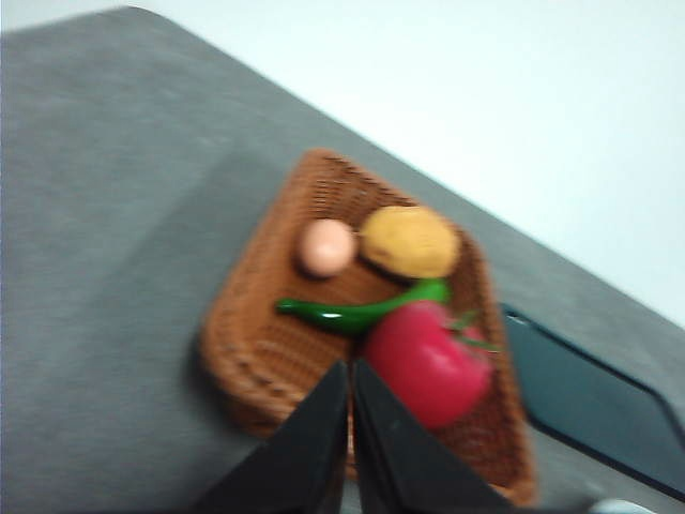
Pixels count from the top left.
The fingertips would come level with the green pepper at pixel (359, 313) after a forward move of 0.199m.
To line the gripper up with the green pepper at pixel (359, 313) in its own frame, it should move 0.005m to the right and 0.084m down.
